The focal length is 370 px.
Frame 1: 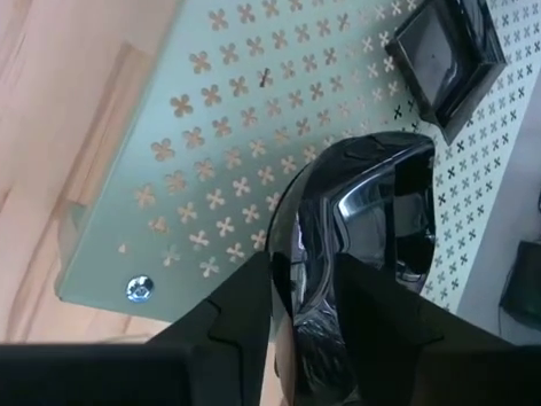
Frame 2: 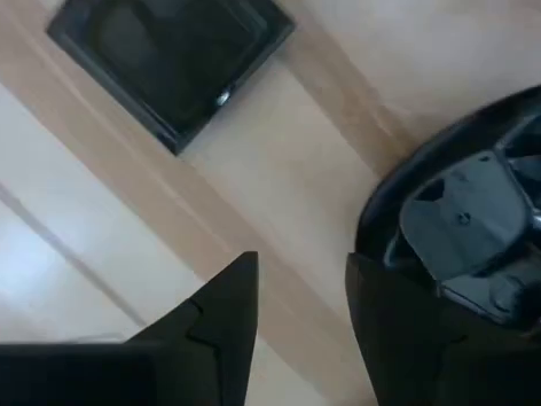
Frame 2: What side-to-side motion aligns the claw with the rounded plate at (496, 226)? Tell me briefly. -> Maybe 6.7 cm right.
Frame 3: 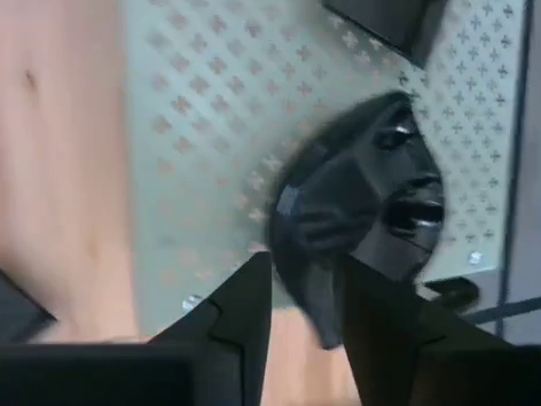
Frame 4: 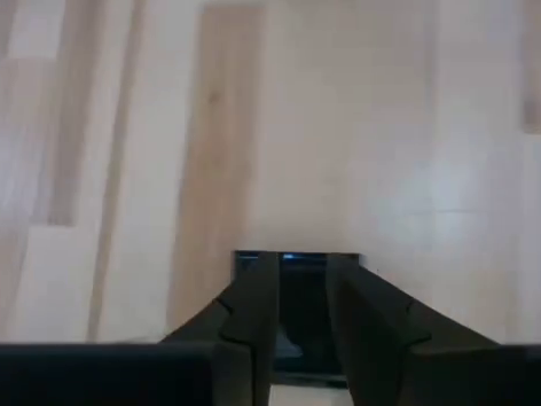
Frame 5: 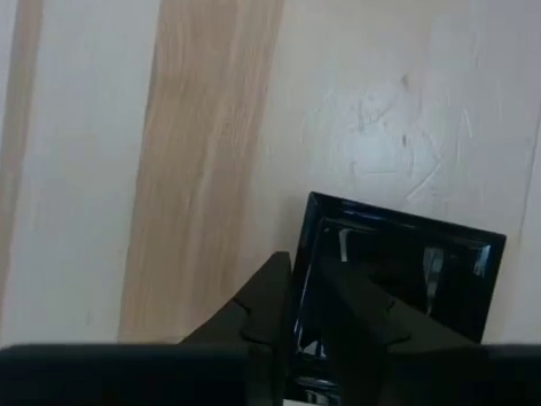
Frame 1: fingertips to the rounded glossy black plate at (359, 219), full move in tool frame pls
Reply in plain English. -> 1.8 cm right, 1.1 cm up and 1.3 cm forward from the fingertips.
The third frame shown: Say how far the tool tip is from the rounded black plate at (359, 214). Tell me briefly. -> Approximately 6.1 cm.
